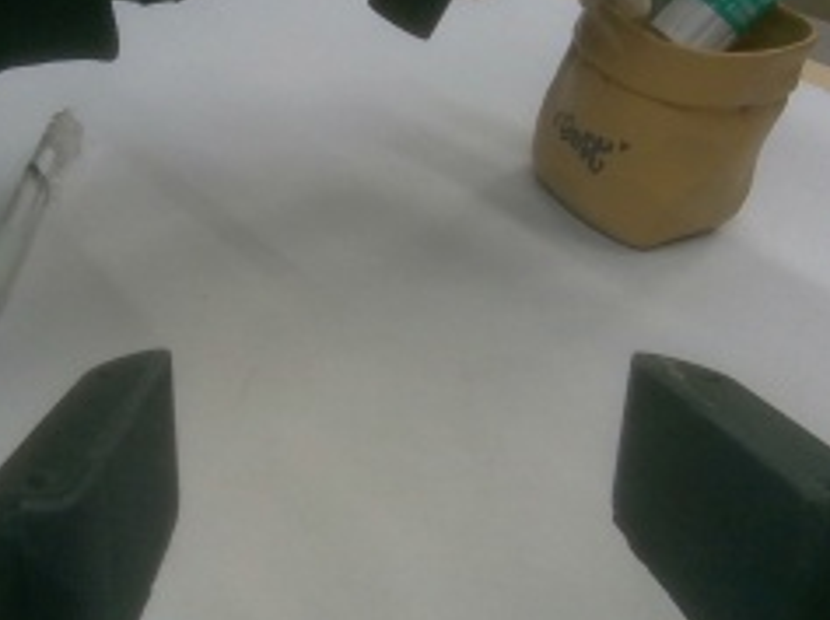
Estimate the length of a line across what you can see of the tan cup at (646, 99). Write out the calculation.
Actual size ≈ 7.5 cm
Edges: (565, 63), (759, 151)
Apparent size = √((759 - 565)² + (151 - 63)²) = 213 px
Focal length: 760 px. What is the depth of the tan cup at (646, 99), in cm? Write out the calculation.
Distance = focal length × actual size / apparent size = 760 × 7.5 / 213 = 26.8 cm
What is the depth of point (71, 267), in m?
0.267
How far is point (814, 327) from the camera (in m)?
0.261
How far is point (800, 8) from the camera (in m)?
1.439
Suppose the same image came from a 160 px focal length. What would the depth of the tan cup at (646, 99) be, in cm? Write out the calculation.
Distance = focal length × actual size / apparent size = 160 × 7.5 / 213 = 5.6 cm
